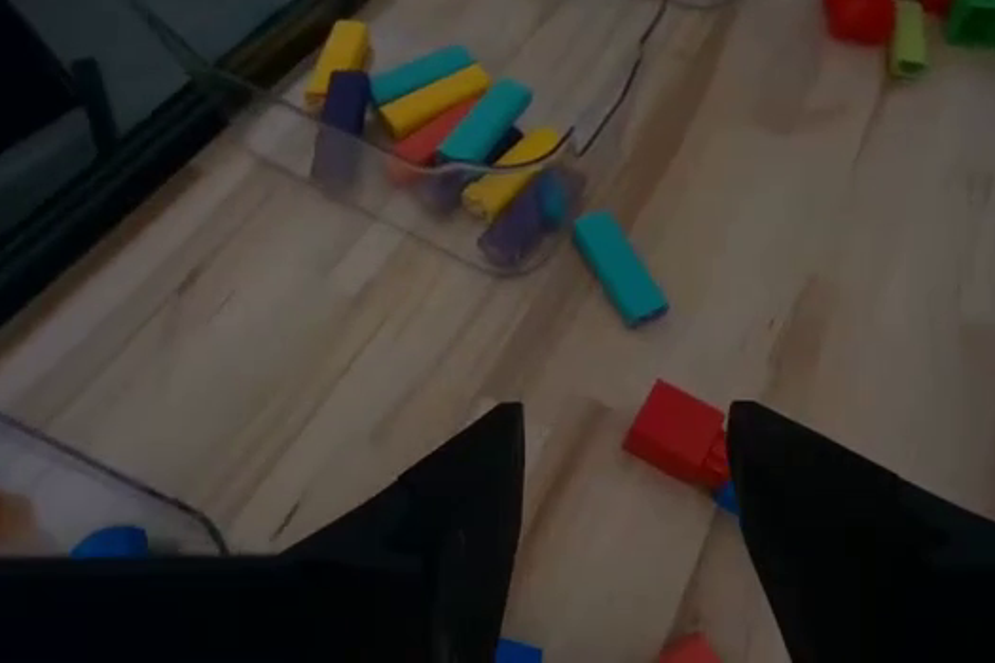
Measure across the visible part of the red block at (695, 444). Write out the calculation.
Actual span ≈ 4.0 cm
Edges: (676, 478), (717, 408)
Span in pixels = √((717 − 676)² + (478 − 408)²) = 81 px
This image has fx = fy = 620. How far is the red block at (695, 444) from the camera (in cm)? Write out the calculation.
Distance = focal length × actual span / span in pixels = 620 × 4.0 / 81 = 30.6 cm
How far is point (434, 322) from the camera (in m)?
0.348
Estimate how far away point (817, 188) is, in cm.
41.0
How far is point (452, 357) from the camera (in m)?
0.338
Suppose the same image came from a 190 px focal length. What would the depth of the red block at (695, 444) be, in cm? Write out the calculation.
Distance = focal length × actual span / span in pixels = 190 × 4.0 / 81 = 9.4 cm
